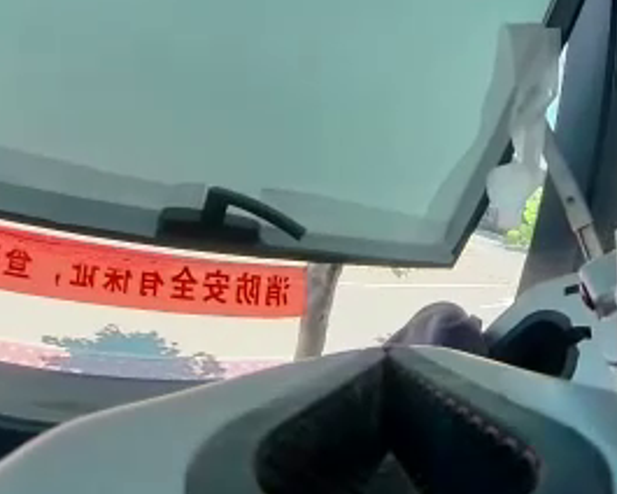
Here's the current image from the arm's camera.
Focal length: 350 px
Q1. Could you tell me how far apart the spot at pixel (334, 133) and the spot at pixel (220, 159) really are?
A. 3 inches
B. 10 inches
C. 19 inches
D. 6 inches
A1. D

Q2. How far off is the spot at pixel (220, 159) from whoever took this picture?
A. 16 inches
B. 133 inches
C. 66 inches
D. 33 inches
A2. A

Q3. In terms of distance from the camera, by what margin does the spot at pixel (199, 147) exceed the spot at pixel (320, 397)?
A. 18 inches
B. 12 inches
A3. B

